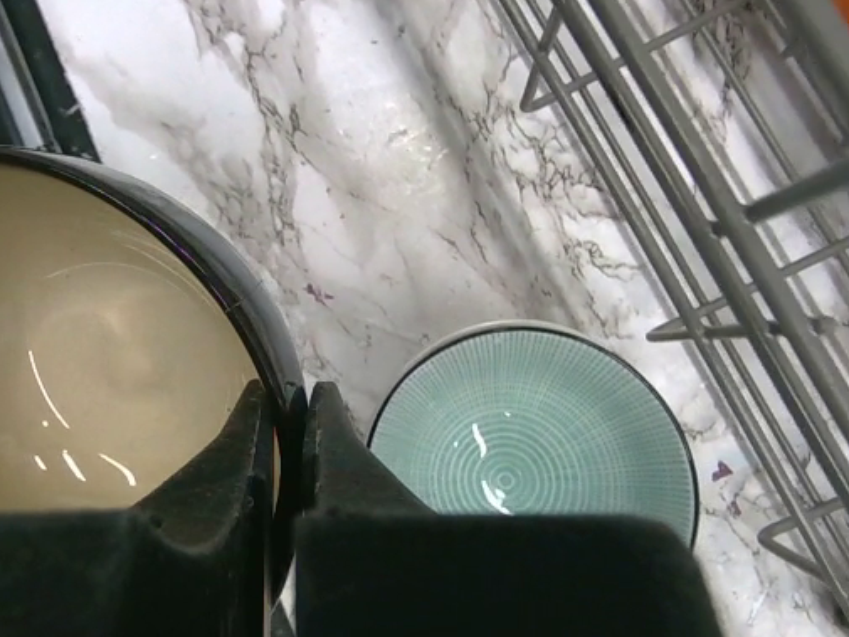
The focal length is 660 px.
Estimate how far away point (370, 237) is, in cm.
32.2
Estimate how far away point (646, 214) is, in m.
0.303
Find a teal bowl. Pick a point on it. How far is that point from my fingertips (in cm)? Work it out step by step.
Where the fingertips would meet: pixel (302, 397), depth ≈ 14.9 cm
Teal bowl: pixel (518, 419), depth ≈ 26.3 cm
Ahead = object depth - fingertip depth = 26.3 - 14.9 = 11.4 cm
Right of the fingertips ≈ 8.2 cm
Down from the fingertips ≈ 2.4 cm
Distance = sqrt(ahead^2 + right^2 + down^2) = sqrt(11.4^2 + 8.2^2 + 2.4^2) = 14.2 cm
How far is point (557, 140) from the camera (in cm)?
31.2
